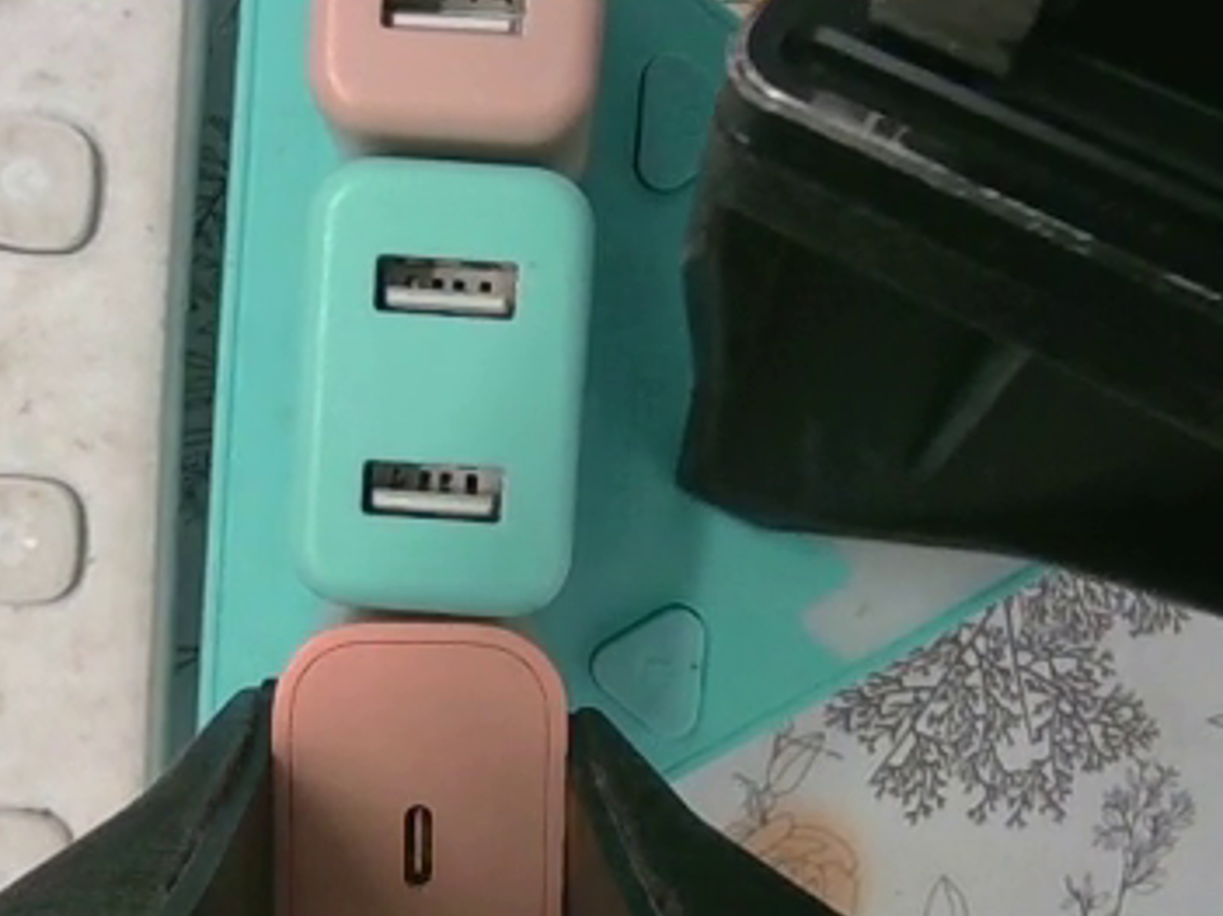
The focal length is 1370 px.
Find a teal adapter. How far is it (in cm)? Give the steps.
Pixel: (447, 332)
Edges: (429, 610), (456, 165)
Apparent size = √((456 − 429)² + (610 − 165)²) = 446 px
True size ≈ 4.0 cm
Depth = focal length × true size ÷ apparent size = 1370 × 4.0 ÷ 446 = 12.3 cm
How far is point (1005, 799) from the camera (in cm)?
22.6
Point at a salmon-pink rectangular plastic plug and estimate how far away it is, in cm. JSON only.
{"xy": [416, 733], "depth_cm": 12.5}
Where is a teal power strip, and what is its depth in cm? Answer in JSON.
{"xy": [681, 621], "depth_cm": 16.5}
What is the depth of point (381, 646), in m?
0.125
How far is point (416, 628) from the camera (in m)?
0.125
